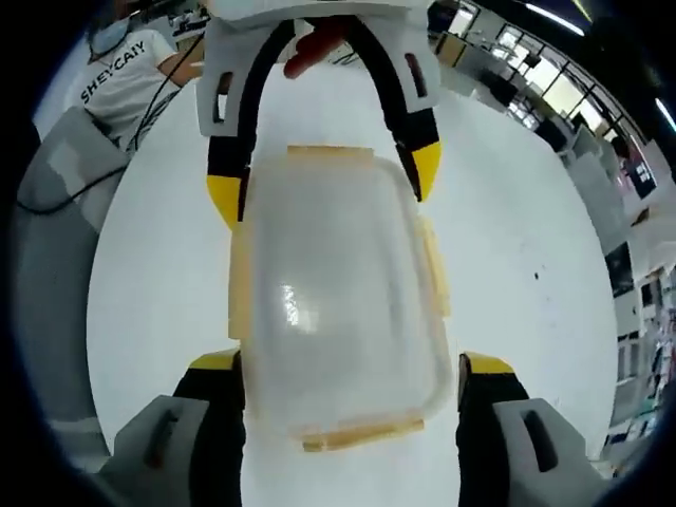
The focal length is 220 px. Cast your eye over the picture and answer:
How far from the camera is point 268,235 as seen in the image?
0.607 feet

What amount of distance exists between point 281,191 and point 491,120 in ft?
1.848

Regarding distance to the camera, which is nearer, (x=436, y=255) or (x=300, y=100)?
(x=436, y=255)

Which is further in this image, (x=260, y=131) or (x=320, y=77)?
(x=320, y=77)

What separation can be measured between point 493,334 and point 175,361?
30.8 cm

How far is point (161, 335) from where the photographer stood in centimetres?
13.8

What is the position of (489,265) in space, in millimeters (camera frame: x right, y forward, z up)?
(166, 224, -10)

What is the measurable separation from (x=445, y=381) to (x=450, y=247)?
0.136m

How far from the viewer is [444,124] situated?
32.6cm

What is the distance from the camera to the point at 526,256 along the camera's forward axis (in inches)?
9.71

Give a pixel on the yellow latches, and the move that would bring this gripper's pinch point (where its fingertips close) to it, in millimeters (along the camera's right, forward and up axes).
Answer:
(434,265), offset (74, 80, 47)

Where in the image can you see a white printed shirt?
[123,73]

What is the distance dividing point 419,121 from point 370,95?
0.982 ft

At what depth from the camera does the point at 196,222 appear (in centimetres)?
18.2

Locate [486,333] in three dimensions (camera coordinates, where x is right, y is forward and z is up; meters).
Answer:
(0.146, 0.193, -0.079)

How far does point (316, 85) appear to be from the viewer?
30.8cm

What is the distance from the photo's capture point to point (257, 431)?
0.126 m

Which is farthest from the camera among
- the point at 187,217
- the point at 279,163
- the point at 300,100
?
the point at 300,100

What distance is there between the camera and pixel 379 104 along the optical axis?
309 millimetres
